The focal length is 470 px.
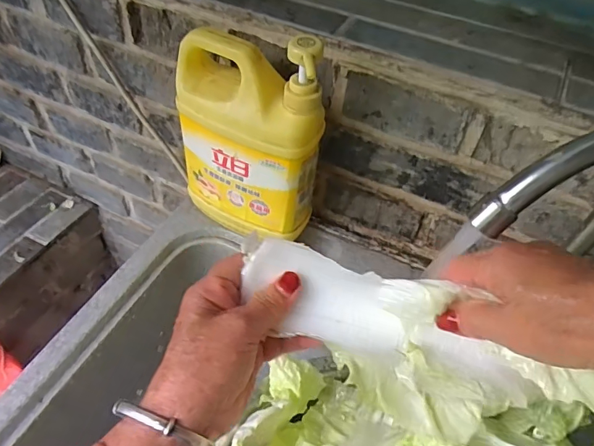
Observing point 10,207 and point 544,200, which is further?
point 10,207

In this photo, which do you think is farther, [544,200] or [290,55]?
[544,200]

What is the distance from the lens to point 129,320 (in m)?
0.499

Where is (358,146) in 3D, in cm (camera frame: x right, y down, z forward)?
(6.3, -7.9, 47.7)

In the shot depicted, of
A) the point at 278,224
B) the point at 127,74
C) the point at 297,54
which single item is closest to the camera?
the point at 297,54

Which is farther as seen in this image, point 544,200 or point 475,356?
point 544,200

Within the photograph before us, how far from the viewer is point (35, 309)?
0.762m

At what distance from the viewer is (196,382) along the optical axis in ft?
0.861

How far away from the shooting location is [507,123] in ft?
1.319

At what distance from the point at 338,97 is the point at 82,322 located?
1.111 ft

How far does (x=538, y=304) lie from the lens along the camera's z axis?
23.0 cm

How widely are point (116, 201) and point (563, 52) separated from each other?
668 millimetres

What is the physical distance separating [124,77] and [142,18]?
8.2 cm

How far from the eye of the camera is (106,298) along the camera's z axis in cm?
48.4

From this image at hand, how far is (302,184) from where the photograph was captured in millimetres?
466

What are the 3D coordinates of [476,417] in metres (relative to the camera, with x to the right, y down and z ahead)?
(0.120, 0.130, 0.311)

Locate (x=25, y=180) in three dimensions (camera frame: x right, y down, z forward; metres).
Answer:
(-0.490, -0.076, 0.839)

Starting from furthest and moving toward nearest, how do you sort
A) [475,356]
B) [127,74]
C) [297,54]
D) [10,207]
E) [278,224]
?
1. [10,207]
2. [127,74]
3. [278,224]
4. [297,54]
5. [475,356]

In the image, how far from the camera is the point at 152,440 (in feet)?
0.809

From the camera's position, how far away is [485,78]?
1.274ft

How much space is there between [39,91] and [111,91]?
14.4 centimetres

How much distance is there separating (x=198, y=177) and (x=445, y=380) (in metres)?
0.333

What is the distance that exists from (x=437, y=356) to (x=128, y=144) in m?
0.529
